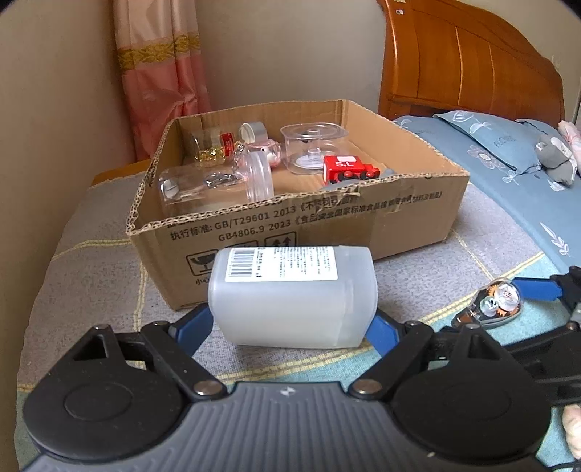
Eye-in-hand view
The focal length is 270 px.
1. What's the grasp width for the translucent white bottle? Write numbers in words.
Eight centimetres.
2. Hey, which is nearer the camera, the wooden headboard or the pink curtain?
The pink curtain.
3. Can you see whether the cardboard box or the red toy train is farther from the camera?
The red toy train.
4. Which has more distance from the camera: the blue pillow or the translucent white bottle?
The blue pillow.
